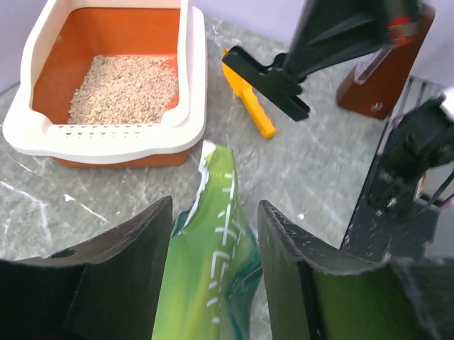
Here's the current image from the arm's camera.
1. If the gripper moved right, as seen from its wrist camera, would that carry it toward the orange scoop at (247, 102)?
yes
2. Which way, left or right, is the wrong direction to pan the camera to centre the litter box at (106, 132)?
right
